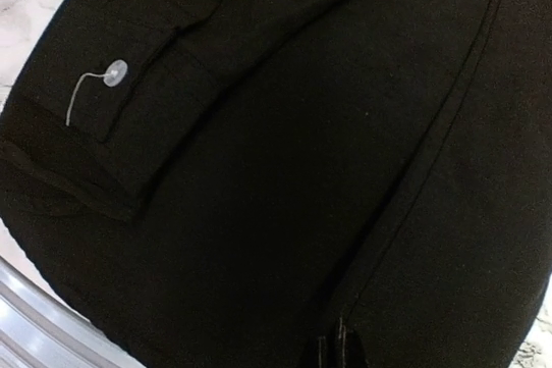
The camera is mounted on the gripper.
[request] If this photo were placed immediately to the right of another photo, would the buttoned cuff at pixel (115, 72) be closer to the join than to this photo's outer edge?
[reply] Yes
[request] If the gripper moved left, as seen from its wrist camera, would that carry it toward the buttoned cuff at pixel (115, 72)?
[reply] Yes
